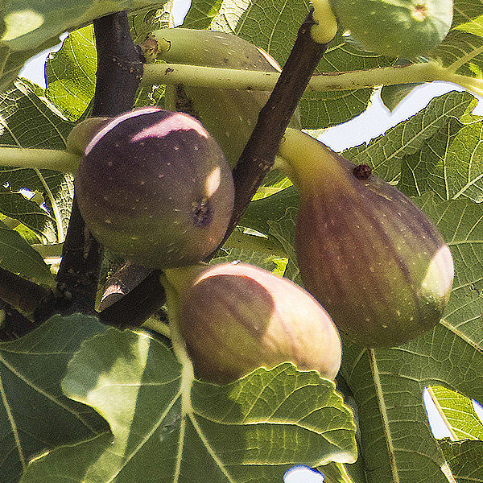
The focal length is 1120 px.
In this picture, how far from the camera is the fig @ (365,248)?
13.4 in.
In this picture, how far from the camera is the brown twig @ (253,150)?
13.0 in.
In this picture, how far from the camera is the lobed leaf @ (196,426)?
12.1 in.
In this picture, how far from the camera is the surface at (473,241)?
16.3 in.
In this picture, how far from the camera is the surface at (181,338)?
12.8 in.
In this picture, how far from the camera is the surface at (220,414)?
12.1 in.
